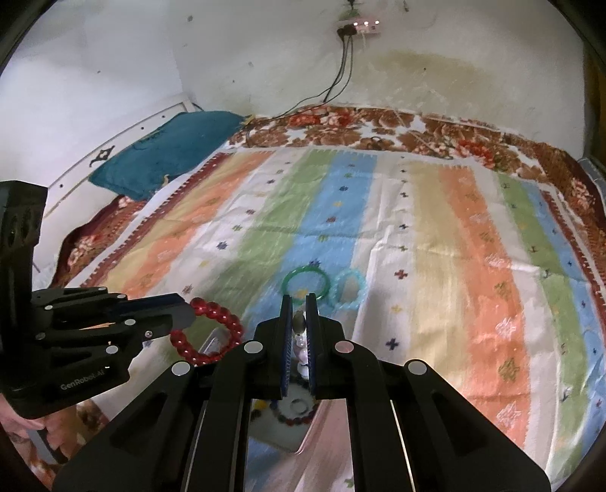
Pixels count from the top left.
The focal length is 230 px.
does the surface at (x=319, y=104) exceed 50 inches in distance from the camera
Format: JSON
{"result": false}
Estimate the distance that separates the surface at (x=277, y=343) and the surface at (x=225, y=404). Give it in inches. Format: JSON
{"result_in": 1.3}
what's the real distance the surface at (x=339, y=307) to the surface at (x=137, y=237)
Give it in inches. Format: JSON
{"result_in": 21.2}
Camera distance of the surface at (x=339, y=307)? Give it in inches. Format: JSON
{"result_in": 12.3}
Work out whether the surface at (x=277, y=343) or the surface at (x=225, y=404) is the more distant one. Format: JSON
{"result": "surface at (x=277, y=343)"}
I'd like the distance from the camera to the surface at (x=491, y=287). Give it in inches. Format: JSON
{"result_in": 11.0}
